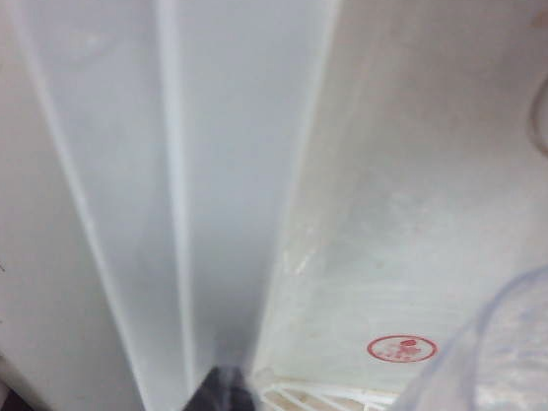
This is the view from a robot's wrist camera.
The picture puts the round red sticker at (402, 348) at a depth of 17.3 cm.
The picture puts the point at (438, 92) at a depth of 8.9 cm.
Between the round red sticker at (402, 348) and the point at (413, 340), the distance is 0.7 cm.
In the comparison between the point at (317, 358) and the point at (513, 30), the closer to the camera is the point at (513, 30).
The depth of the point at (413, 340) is 16.8 cm.
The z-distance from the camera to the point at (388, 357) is 18.0 cm.
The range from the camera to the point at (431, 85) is 8.8 cm.
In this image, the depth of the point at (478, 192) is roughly 10.8 cm.
